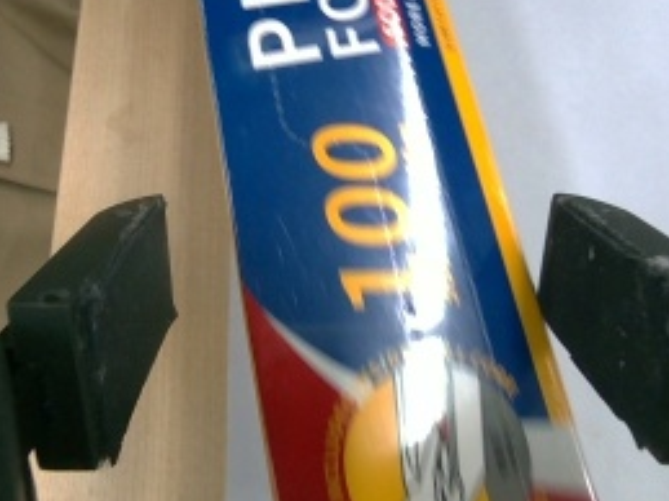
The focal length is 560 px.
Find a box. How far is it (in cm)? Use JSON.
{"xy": [414, 409], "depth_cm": 9.6}
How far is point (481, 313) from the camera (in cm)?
10.0
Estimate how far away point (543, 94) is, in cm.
21.6
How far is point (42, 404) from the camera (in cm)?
7.0
